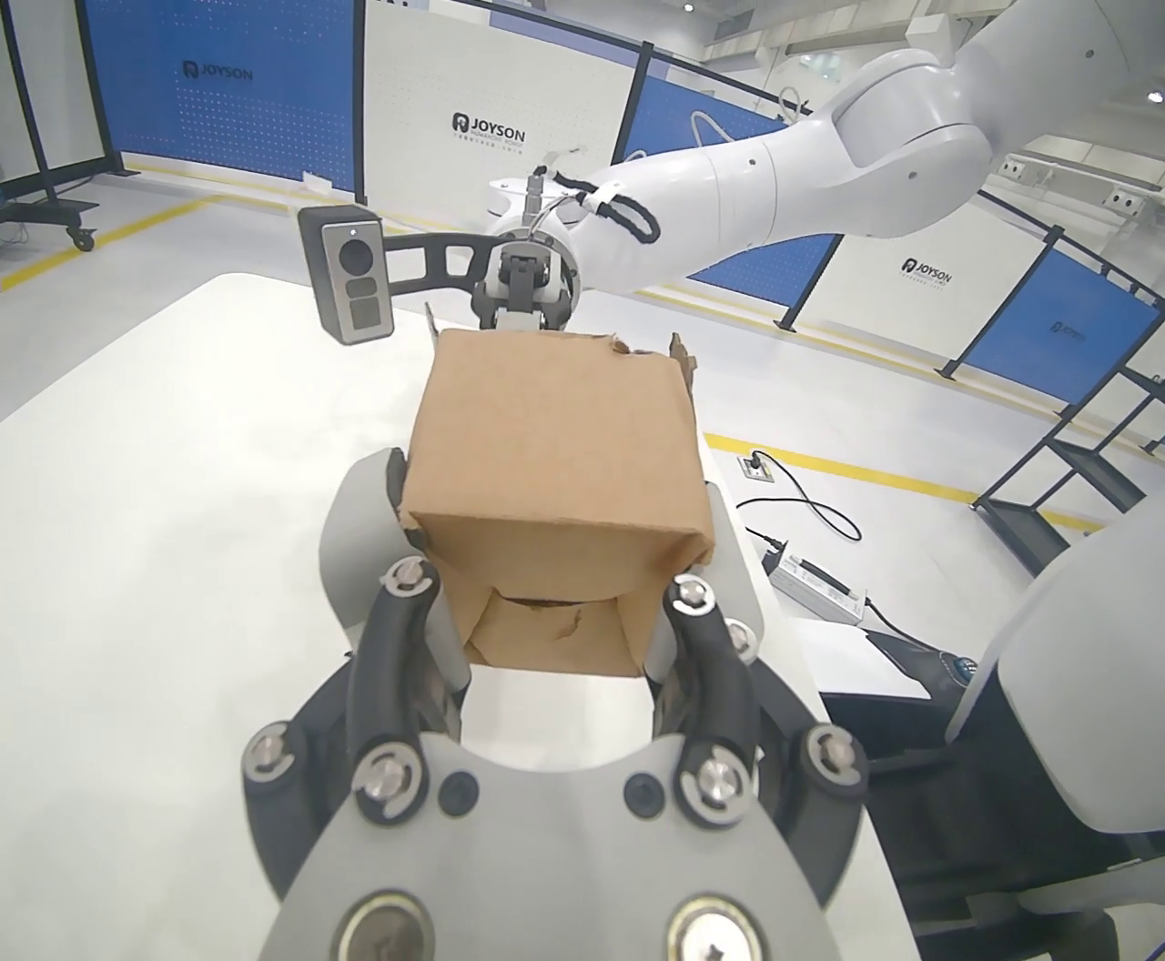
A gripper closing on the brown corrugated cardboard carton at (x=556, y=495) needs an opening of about 0.067m.
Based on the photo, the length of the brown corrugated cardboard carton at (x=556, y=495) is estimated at 0.099m.
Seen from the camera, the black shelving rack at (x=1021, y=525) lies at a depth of 1.706m.
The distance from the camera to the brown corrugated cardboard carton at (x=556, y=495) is 0.096m.
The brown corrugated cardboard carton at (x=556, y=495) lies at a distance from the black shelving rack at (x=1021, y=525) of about 2.540m.
